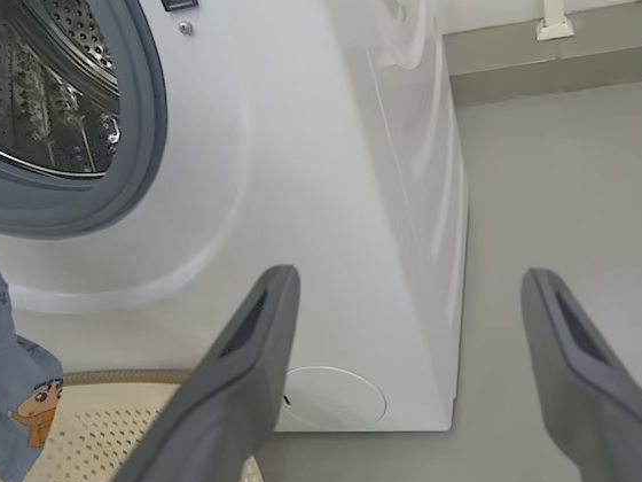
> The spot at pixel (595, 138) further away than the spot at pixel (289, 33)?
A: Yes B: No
A
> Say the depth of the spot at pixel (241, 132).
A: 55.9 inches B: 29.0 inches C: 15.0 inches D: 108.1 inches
C
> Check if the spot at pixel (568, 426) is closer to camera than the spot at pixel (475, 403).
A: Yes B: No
A
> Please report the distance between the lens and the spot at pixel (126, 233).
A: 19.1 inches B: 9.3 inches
A
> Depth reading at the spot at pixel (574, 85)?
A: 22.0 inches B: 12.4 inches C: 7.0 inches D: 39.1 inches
D
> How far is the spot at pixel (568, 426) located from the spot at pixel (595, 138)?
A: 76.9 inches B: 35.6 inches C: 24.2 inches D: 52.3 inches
B
